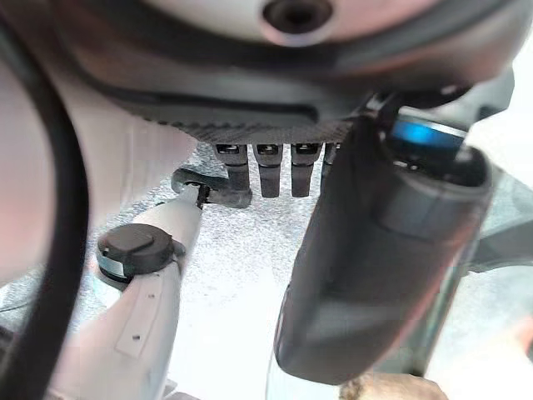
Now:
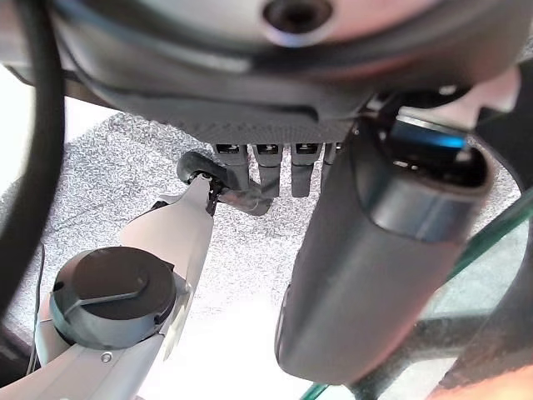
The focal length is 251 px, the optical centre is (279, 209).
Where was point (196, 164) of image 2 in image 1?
[185, 178]
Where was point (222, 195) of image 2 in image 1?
[211, 197]
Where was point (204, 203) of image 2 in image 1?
[194, 202]
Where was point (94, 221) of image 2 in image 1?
hidden
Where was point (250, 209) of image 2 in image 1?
[236, 203]
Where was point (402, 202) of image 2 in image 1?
on the gripper
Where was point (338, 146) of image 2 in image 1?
on the gripper
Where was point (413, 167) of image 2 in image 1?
on the gripper
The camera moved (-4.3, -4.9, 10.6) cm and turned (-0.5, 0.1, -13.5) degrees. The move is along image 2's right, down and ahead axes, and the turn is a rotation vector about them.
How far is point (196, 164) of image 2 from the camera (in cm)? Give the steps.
In image 1: (185, 178)
Lens distortion: small
Corrected for the turn = (185, 178) rotated by (0.5, -0.1, 13.5) degrees = (194, 155)
Disparity in y = 155 - 164 = -9 px, too small to triangulate
Depth by eye ≈ 49.1 cm
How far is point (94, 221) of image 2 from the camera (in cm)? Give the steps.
In image 1: hidden, so can't triangulate
Depth by eye ≈ 62.4 cm
